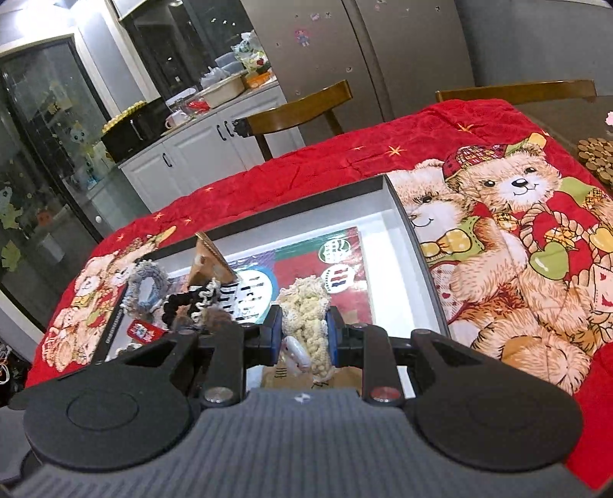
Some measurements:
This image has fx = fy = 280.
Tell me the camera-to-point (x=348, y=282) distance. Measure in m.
0.23 metres, roughly.

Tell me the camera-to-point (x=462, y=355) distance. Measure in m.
It's 0.07 metres away.

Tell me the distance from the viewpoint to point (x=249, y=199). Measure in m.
It's about 0.43 metres away.

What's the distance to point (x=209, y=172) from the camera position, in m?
Roughly 1.82 metres from the viewpoint.

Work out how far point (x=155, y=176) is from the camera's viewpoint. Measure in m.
Maybe 1.83 metres.

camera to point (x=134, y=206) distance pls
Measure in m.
2.06 metres, roughly.

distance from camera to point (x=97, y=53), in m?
The camera is 1.48 metres from point (x=97, y=53).

